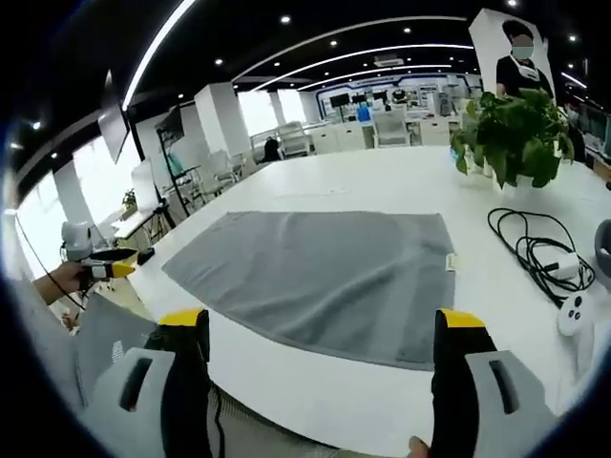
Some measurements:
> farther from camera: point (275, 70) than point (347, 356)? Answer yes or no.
Yes.
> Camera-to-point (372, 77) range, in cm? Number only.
521
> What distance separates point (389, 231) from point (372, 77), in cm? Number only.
700
